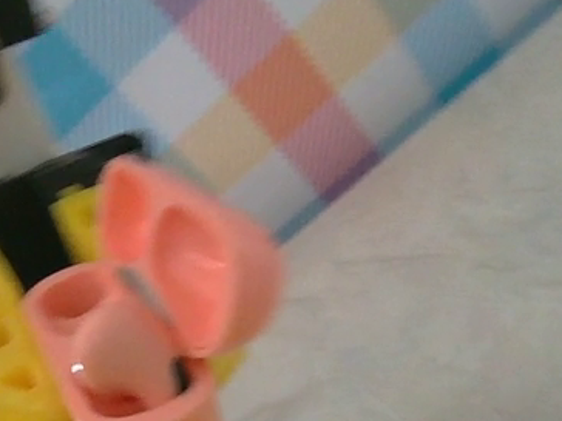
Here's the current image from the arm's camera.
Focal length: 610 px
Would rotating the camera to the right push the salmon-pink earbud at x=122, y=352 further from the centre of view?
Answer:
yes
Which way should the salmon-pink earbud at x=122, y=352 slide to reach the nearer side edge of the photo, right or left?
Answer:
left
